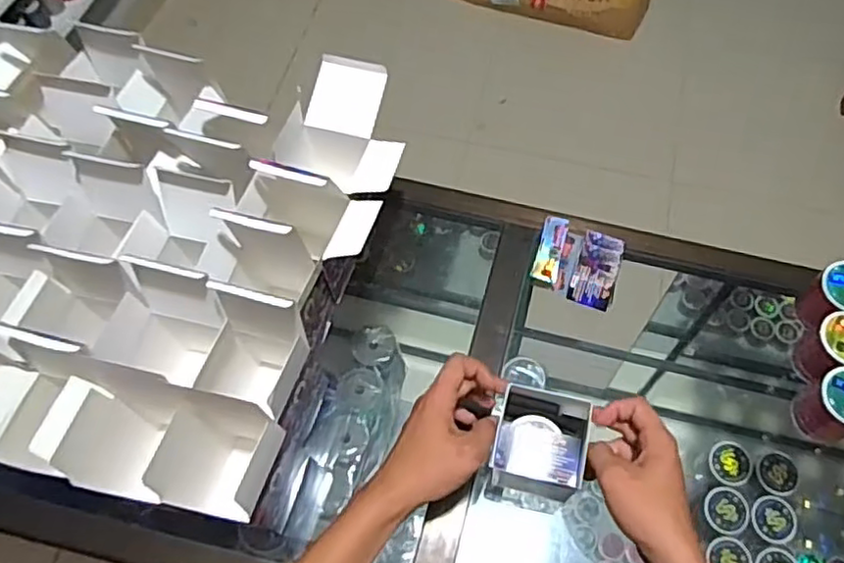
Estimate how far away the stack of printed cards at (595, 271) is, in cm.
66.8
